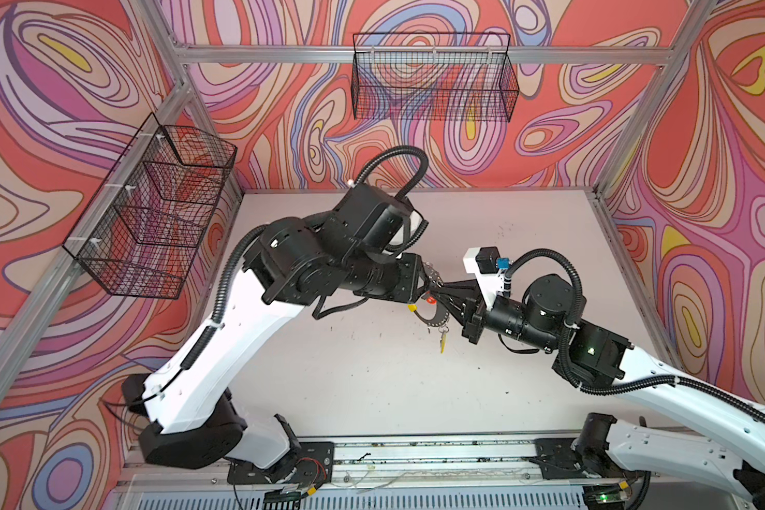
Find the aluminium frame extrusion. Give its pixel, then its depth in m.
(185, 47), 0.894 m
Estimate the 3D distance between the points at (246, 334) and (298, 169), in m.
0.905
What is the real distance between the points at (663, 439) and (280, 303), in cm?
60.8
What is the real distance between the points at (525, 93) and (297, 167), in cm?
71.8
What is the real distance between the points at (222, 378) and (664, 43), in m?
1.153
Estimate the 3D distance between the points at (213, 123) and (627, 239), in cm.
126.2
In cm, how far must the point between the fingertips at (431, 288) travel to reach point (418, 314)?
7.6
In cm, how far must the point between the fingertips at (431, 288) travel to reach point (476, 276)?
10.9
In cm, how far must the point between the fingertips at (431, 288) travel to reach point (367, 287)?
19.5
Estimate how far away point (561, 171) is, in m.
1.250
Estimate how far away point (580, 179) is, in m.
1.282
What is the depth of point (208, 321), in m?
0.365
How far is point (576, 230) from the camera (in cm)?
114.3
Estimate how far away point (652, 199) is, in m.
1.024
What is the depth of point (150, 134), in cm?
80.7
